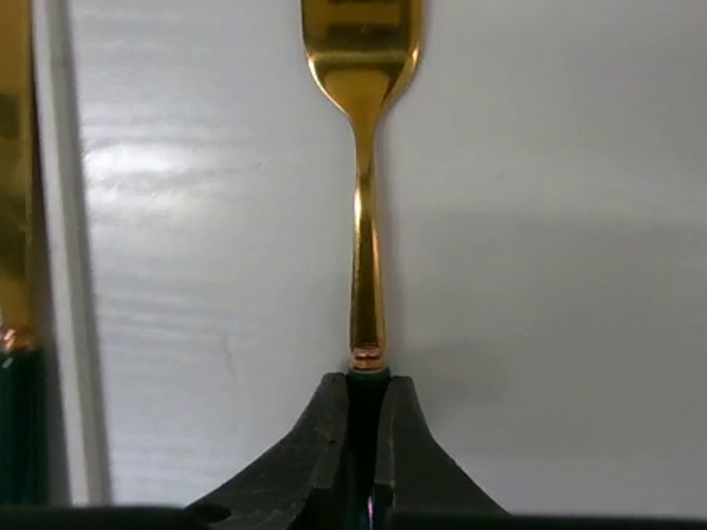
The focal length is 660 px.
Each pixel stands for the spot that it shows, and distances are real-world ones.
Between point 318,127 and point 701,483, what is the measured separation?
0.416 ft

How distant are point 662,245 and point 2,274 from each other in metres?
0.14

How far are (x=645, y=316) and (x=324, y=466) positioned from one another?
9.4 centimetres

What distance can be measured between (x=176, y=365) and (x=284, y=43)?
0.07 metres

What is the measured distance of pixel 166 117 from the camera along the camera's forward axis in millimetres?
142

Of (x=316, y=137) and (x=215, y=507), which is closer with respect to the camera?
(x=215, y=507)

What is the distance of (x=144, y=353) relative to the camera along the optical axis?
15.1 centimetres

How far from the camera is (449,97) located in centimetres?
14.1

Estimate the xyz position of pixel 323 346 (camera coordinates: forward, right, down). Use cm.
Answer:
(15.1, -0.7, 1.9)

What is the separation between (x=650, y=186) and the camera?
144 millimetres

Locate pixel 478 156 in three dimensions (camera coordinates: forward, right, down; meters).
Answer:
(0.143, 0.027, -0.023)

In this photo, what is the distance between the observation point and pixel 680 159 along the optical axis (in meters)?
0.14

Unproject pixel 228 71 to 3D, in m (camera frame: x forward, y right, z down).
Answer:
(0.140, -0.026, -0.040)

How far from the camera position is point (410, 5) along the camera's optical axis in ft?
0.44

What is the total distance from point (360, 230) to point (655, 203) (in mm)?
66

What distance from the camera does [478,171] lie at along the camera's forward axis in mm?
144

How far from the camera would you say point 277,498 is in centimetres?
7.9

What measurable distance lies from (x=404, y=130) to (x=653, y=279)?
6.6cm

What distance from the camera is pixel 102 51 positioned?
0.14 m
